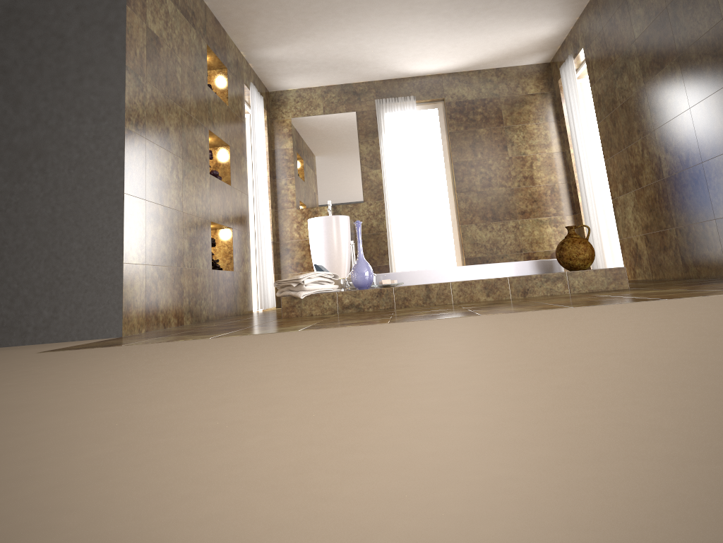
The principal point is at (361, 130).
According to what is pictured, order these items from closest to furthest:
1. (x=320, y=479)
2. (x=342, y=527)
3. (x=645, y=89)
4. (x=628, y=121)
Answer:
(x=342, y=527), (x=320, y=479), (x=645, y=89), (x=628, y=121)

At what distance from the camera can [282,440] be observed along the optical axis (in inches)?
22.6

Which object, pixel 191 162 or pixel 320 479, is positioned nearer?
pixel 320 479

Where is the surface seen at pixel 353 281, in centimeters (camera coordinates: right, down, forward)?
(-5, 89, 363)

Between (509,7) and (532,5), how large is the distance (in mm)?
214

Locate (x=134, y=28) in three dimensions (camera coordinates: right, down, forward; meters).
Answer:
(-1.31, -0.59, 3.52)

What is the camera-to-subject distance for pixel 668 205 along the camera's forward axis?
173 inches

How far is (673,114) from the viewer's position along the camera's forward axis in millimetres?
4161

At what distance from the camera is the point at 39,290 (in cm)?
309

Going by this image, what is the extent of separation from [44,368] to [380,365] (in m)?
1.06

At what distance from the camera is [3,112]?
11.0 feet

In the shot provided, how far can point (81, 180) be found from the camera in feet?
10.5

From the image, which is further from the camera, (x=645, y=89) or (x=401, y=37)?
(x=401, y=37)

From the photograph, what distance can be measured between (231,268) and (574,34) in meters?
3.99

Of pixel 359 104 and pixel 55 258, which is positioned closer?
pixel 55 258

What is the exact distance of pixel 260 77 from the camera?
6.82 metres

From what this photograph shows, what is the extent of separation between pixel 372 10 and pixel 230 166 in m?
1.85

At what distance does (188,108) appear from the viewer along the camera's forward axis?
434 cm

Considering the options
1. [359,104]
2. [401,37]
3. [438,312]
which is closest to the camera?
[438,312]

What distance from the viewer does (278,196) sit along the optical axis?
7.00m

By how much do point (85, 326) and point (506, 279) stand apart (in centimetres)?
226

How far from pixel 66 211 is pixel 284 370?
2500 millimetres

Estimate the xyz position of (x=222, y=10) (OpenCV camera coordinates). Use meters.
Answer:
(-1.18, -1.02, 5.16)
